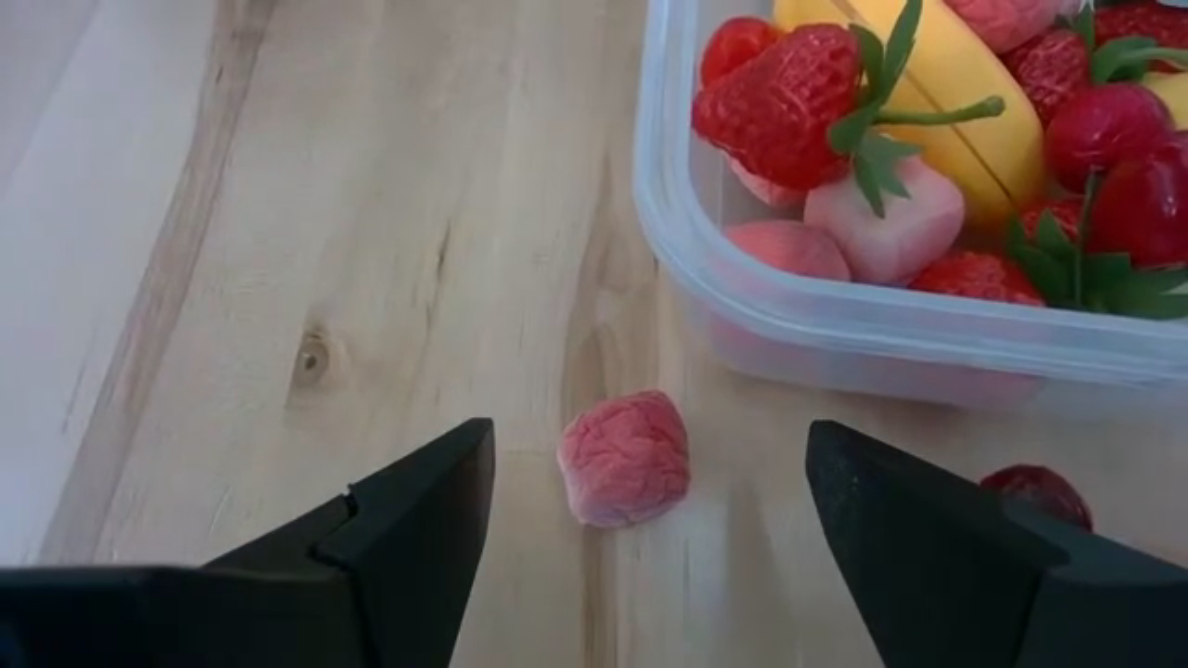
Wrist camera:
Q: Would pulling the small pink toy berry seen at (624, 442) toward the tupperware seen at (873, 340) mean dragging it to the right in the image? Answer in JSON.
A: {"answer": "yes"}
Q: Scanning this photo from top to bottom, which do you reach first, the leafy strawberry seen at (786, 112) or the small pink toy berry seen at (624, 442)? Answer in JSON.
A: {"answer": "the leafy strawberry"}
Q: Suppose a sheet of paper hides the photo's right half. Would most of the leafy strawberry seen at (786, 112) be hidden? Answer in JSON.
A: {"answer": "yes"}
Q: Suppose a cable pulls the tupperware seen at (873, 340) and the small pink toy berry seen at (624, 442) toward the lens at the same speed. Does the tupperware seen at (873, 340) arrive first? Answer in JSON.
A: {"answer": "yes"}
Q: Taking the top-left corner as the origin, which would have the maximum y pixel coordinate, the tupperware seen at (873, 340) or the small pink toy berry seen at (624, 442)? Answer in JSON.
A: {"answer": "the small pink toy berry"}
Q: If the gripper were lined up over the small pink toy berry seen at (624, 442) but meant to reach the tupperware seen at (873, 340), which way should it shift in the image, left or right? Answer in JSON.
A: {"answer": "right"}
